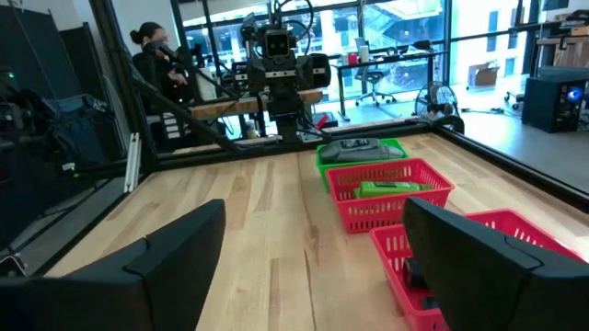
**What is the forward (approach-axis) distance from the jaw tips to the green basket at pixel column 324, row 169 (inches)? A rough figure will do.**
15 inches.

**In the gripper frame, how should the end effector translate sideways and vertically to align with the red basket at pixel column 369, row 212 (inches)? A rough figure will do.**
Right 3 inches, down 6 inches.

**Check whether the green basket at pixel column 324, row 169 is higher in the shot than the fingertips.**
Yes.

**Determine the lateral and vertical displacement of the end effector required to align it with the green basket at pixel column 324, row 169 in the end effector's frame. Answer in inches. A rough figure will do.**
Right 2 inches, down 5 inches.

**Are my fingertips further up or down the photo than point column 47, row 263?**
Up.

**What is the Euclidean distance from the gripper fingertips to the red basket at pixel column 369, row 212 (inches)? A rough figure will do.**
12 inches.

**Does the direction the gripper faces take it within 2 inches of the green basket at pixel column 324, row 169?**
No.

